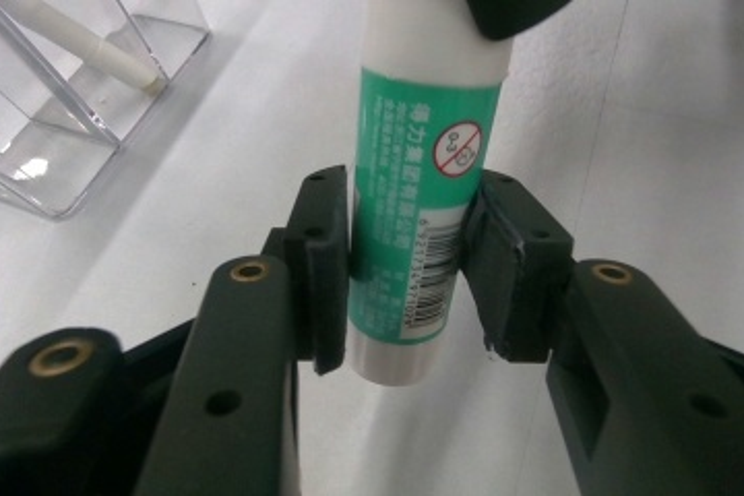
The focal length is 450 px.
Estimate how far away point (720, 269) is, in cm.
15.5
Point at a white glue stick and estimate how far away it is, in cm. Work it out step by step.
Pixel: (418, 207)
Edge pixels: (357, 185), (472, 199)
Size in pixels = sqrt((472 - 357)^2 + (199 - 185)^2) = 116 px
Actual size ≈ 2.3 cm
Distance = focal length * actual size / size in pixels = 450 * 2.3 / 116 = 8.9 cm
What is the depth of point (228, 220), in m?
0.184
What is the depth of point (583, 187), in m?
0.176
